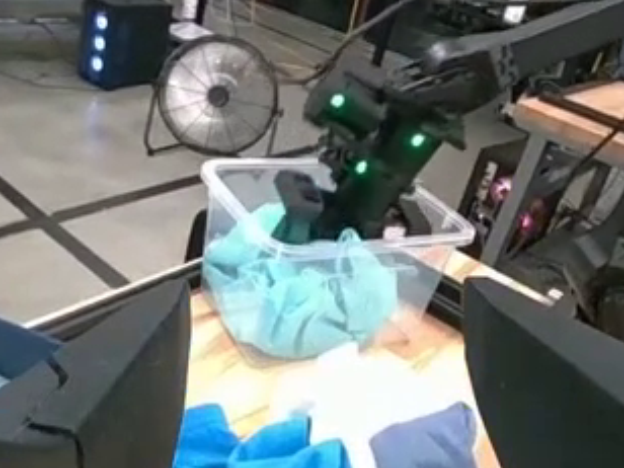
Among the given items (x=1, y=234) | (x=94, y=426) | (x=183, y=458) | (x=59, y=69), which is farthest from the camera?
(x=59, y=69)

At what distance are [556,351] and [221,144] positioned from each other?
3.050 meters

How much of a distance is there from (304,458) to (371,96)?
0.328 m

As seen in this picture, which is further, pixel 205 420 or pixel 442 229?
pixel 442 229

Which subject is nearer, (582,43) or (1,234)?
(582,43)

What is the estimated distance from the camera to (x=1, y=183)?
8.461 ft

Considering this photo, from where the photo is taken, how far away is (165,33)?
3.824m

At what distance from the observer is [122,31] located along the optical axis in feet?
11.863

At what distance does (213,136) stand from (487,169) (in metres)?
1.243

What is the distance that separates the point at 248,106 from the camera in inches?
118.99

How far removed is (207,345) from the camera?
66.8cm

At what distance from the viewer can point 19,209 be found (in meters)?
2.446

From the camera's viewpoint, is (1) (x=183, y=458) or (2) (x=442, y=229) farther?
(2) (x=442, y=229)

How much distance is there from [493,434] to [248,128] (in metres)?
3.010

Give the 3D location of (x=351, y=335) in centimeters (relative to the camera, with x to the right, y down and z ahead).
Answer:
(4.0, 10.5, 70.2)

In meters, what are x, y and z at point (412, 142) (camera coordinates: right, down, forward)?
(0.095, -0.088, 0.631)

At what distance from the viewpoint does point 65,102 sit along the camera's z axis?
3.484 meters

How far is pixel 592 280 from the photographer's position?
2.314 ft

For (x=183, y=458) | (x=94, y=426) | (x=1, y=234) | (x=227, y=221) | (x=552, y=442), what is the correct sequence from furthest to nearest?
(x=1, y=234), (x=227, y=221), (x=183, y=458), (x=552, y=442), (x=94, y=426)

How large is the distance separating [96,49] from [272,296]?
3401mm

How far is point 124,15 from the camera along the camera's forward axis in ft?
11.736

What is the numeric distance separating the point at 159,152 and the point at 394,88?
2739 millimetres

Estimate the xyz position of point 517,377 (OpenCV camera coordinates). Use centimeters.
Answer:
(2.7, 1.9, 9.0)
